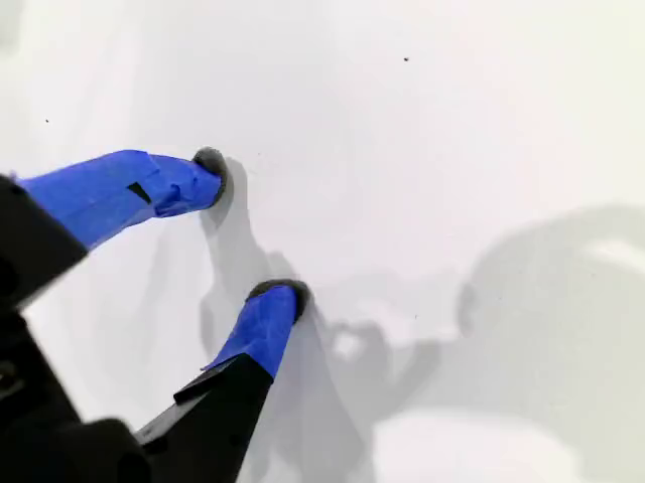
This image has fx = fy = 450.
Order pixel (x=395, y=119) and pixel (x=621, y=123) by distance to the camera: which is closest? Looks like pixel (x=621, y=123).
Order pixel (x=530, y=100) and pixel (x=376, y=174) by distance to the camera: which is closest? Looks like pixel (x=530, y=100).
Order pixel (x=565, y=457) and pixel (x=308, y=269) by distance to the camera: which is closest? Looks like pixel (x=565, y=457).
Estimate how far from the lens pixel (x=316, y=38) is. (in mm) I'd say 135 mm.
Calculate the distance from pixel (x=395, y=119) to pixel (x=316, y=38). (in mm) I'd say 35 mm.
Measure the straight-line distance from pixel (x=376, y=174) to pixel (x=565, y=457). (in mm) Close to 90 mm.
